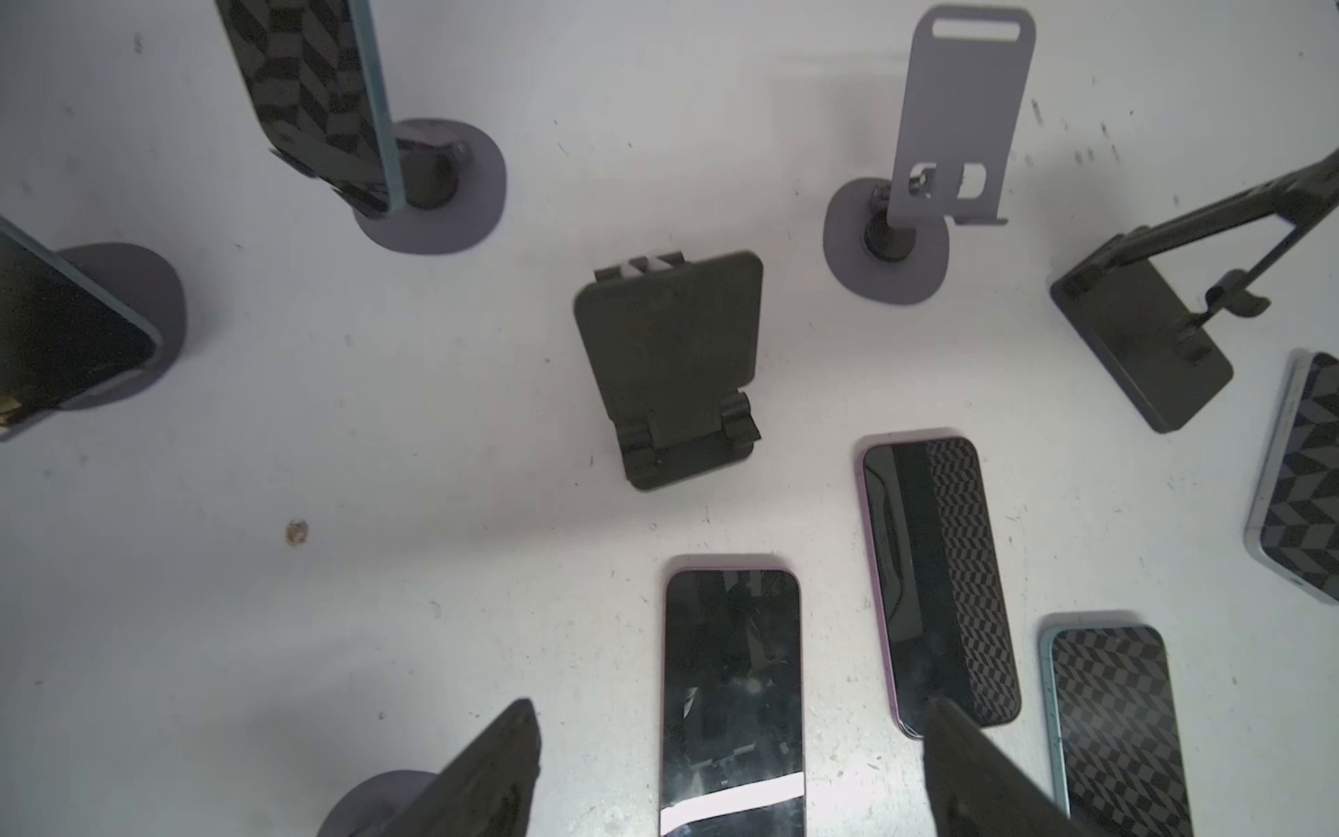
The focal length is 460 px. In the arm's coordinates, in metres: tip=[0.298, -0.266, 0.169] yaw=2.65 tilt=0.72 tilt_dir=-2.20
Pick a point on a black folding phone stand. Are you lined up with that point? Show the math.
Black folding phone stand: pixel (667, 315)
Spot straight below the gripper: (682, 641)
Offset right in the picture ≈ -0.011 m
Offset up in the picture ≈ 0.119 m
Picture right, in the arm's axes = (cos(yaw), sin(yaw)) = (cos(2.65), sin(2.65)) = (-0.882, 0.472)
Picture up, in the arm's axes = (-sin(yaw), cos(yaw)) = (-0.472, -0.882)
Move = offset right · picture right + offset up · picture up = -0.011 · (-0.882, 0.472) + 0.119 · (-0.472, -0.882) = (-0.046, -0.110) m
New position = tip + move = (0.298, -0.266) + (-0.046, -0.110) = (0.252, -0.376) m
Length of the move = √((-0.046)² + (-0.110)²) = 0.119 m
Lined up (within 0.02 m)? 0.119 ≥ 0.02, so no
